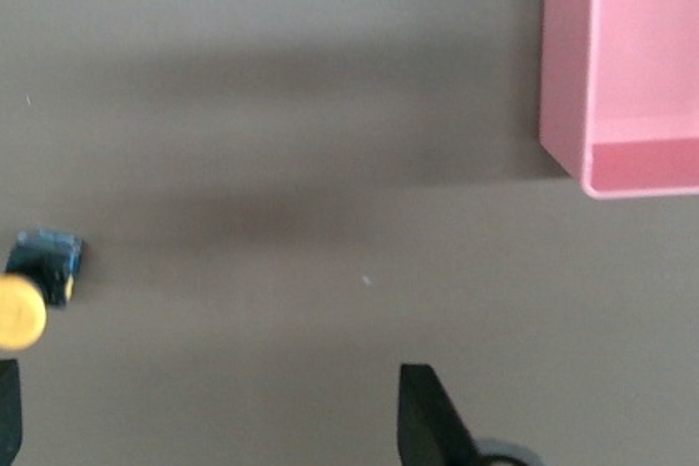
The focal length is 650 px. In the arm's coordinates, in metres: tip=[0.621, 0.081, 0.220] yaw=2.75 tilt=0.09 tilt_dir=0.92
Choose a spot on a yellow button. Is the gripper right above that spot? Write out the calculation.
Yellow button: pixel (9, 310)
Spot straight below the gripper: (244, 171)
Gap right in the picture ≈ -0.117 m
Gap up in the picture ≈ -0.053 m
Picture right, in the arm's axes = (cos(yaw), sin(yaw)) = (cos(2.75), sin(2.75)) = (-0.924, 0.382)
Picture up, in the arm's axes = (-sin(yaw), cos(yaw)) = (-0.382, -0.924)
Move = gap right × picture right + gap up × picture up = -0.117 × (-0.924, 0.382) + (-0.053) × (-0.382, -0.924) = (0.128, 0.004) m
Goal = tip + move = (0.621, 0.081) + (0.128, 0.004) = (0.749, 0.085) m
Length of the move = √(0.128² + 0.004²) = 0.128 m
Lined up (within 0.02 m)? 0.128 ≥ 0.02, so no
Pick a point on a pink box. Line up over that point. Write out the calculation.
Pink box: pixel (663, 102)
Spot straight below the gripper: (244, 171)
Gap right in the picture ≈ 0.243 m
Gap up in the picture ≈ 0.039 m
Picture right, in the arm's axes = (cos(yaw), sin(yaw)) = (cos(2.75), sin(2.75)) = (-0.924, 0.382)
Picture up, in the arm's axes = (-sin(yaw), cos(yaw)) = (-0.382, -0.924)
Move = gap right × picture right + gap up × picture up = 0.243 × (-0.924, 0.382) + 0.039 × (-0.382, -0.924) = (-0.239, 0.057) m
Goal = tip + move = (0.621, 0.081) + (-0.239, 0.057) = (0.382, 0.138) m
Length of the move = √((-0.239)² + 0.057²) = 0.246 m
Lined up before moving (within 0.02 m)? 0.246 ≥ 0.02, so no
